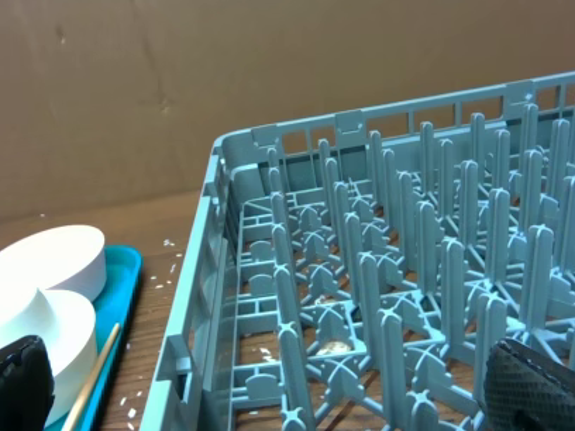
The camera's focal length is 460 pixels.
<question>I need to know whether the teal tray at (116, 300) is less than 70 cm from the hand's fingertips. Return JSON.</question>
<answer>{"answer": true}</answer>
